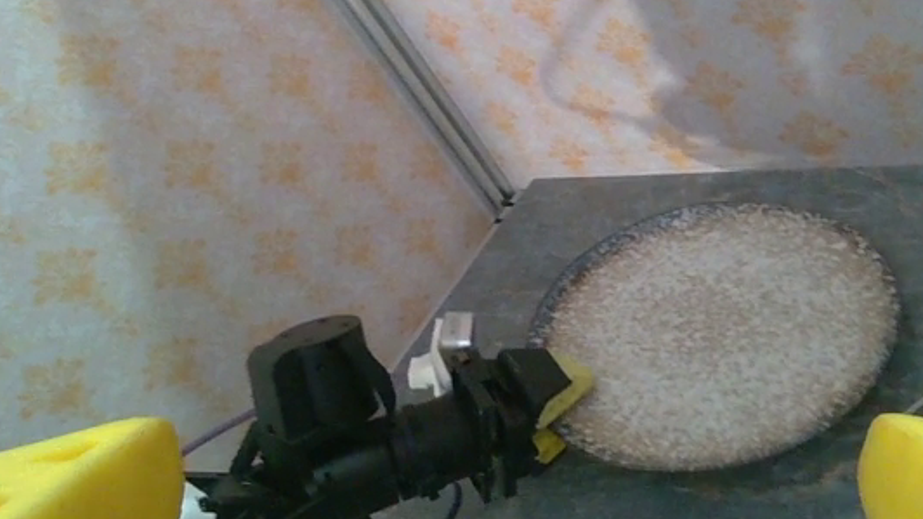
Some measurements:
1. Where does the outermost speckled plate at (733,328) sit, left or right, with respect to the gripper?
right
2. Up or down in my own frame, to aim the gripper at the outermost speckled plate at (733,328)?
down
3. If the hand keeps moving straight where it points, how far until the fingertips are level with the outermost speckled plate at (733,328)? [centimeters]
33.1 centimeters
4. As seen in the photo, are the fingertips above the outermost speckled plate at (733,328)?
no
